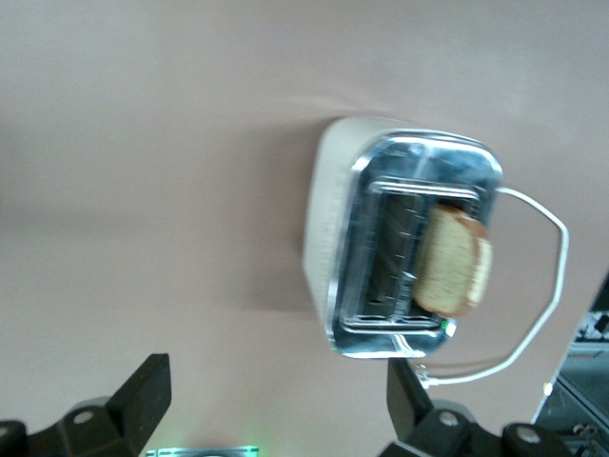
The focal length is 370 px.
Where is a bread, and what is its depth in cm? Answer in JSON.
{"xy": [455, 257], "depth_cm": 34.2}
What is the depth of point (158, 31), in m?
0.416
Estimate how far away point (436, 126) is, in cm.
50.4
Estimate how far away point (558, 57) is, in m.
0.496
